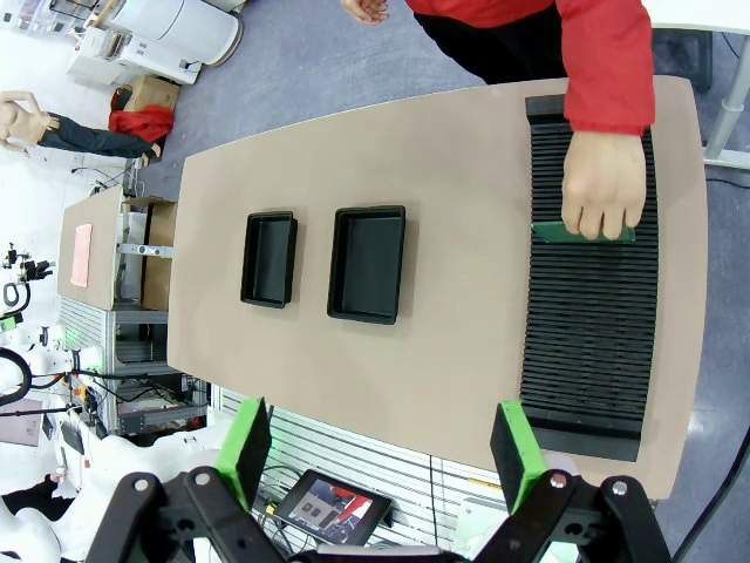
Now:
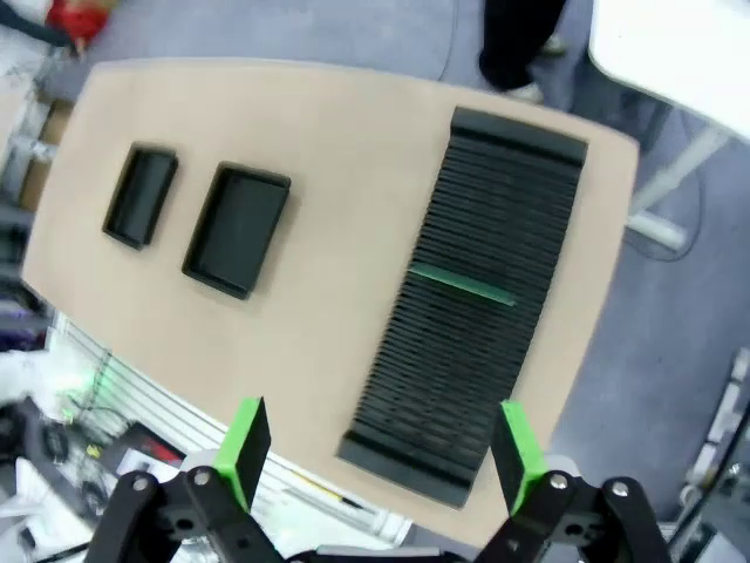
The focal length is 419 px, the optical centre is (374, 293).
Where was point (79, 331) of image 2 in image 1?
[235, 401]
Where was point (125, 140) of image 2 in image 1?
[241, 216]
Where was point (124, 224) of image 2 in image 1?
[261, 290]
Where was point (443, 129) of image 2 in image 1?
[522, 122]
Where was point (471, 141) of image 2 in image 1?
[549, 124]
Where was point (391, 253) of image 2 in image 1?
[514, 245]
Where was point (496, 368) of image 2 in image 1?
[635, 319]
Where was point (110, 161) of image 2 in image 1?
[231, 239]
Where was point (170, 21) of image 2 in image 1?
[233, 108]
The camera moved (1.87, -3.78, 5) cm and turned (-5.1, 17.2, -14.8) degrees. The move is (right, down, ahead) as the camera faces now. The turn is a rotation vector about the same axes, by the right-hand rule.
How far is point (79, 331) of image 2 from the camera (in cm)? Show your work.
Match in image 1: (235, 401)
Lens distortion: too large to triangulate
Depth ≈ 89.8 cm
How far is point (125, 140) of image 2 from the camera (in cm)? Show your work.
Match in image 1: (241, 216)
Lens distortion: too large to triangulate
Depth ≈ 72.5 cm
